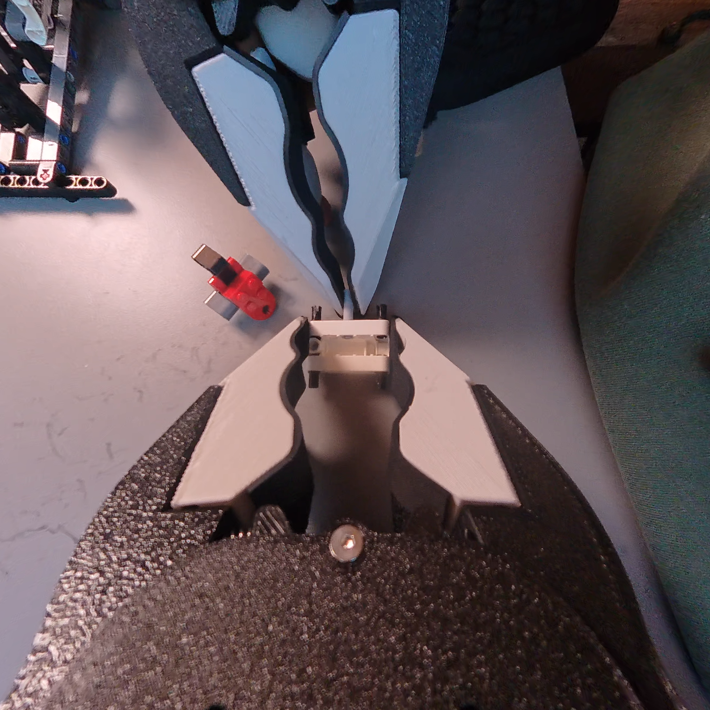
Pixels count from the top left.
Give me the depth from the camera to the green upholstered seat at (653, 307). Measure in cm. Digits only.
11.9

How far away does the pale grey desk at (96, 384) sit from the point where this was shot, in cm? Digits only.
14.6

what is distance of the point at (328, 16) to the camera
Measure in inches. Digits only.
3.7

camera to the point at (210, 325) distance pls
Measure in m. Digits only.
0.155

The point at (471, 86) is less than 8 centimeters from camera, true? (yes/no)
no

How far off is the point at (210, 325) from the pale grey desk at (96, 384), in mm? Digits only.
60

